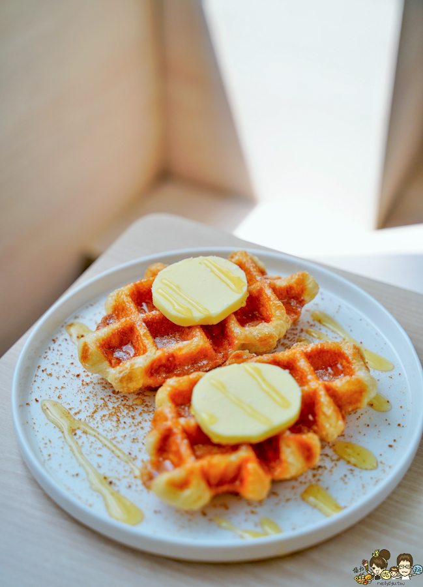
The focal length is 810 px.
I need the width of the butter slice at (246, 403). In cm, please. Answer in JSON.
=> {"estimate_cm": 5.1}
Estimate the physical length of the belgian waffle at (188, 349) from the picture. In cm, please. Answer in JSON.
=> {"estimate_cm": 13.1}
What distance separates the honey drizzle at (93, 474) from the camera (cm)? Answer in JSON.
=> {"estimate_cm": 38.4}
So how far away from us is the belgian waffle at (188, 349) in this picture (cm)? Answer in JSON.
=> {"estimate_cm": 41.7}
